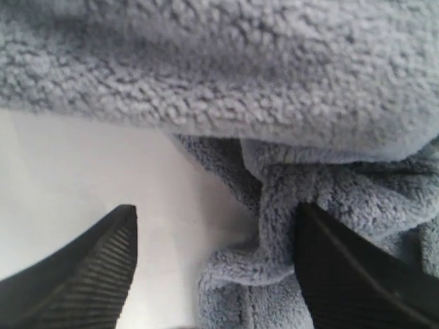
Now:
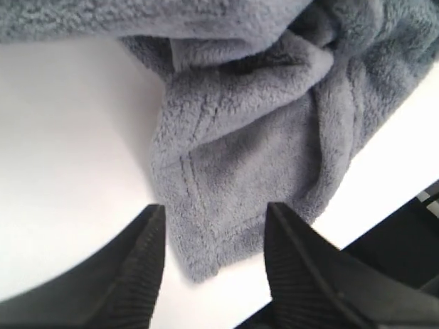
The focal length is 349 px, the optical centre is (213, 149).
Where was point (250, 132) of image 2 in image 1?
hidden
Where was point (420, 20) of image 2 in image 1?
out of view
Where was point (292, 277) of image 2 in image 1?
on the gripper
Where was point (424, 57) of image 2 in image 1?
out of view
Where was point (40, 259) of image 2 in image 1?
out of view
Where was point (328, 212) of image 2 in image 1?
out of view
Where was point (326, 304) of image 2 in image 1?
on the gripper
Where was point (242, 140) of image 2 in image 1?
hidden
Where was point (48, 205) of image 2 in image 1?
hidden
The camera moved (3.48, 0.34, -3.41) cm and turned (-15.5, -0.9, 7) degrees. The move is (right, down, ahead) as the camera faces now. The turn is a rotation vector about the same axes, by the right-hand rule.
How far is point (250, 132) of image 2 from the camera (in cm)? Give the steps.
In image 1: hidden, so can't triangulate
Depth ≈ 19.5 cm
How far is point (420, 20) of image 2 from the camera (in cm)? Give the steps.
In image 1: out of view, so can't triangulate
Depth ≈ 16.4 cm
